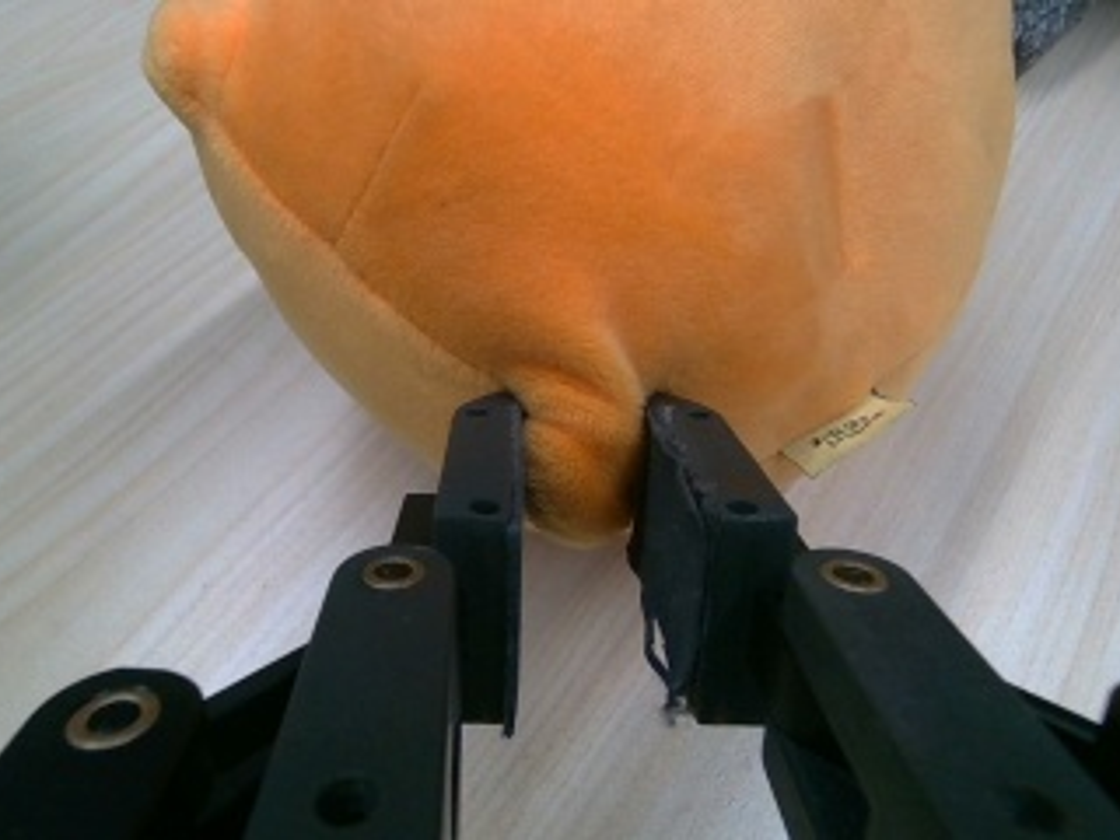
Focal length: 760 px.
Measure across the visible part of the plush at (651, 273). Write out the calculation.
Physical size ≈ 10.7 cm
Endpoints: (260, 273), (974, 273)
Size in the image = 974 - 260 = 714 px
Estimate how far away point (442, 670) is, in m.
0.059
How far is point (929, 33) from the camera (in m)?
0.093
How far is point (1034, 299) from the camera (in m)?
0.196
